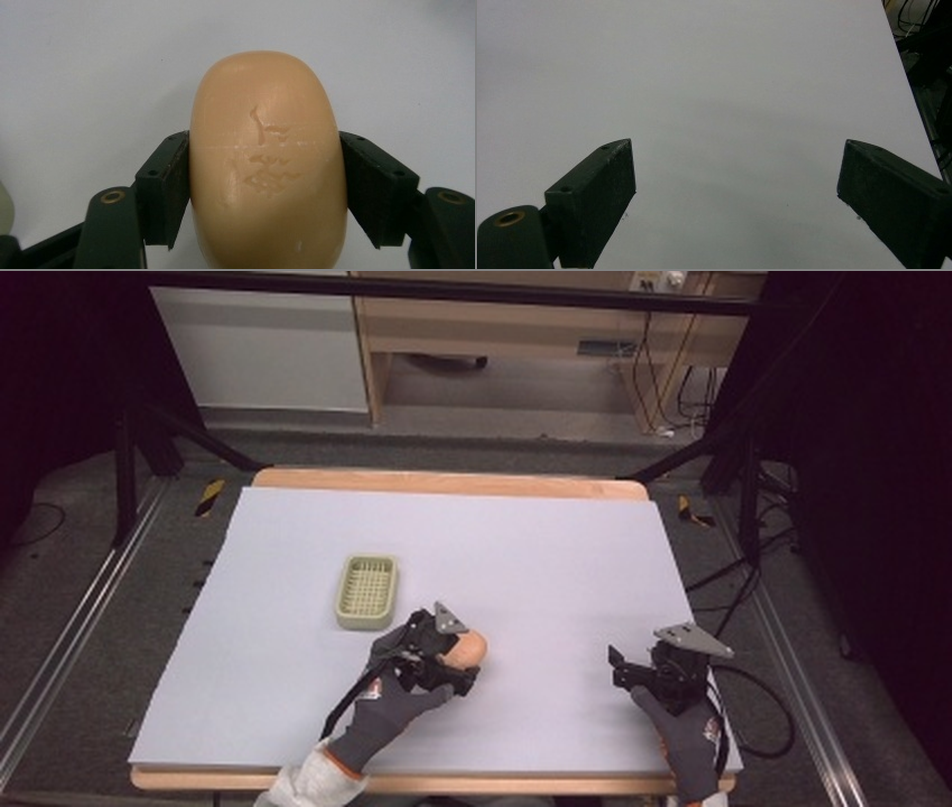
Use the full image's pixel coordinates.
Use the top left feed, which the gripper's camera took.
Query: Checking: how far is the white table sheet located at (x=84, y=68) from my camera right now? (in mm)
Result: Approx. 160 mm.
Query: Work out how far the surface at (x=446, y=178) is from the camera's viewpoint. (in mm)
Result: Approx. 140 mm.
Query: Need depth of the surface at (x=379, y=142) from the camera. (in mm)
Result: Approx. 147 mm.
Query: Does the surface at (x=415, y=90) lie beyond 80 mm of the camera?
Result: Yes.
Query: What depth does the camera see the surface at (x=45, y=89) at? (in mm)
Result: Approx. 153 mm.
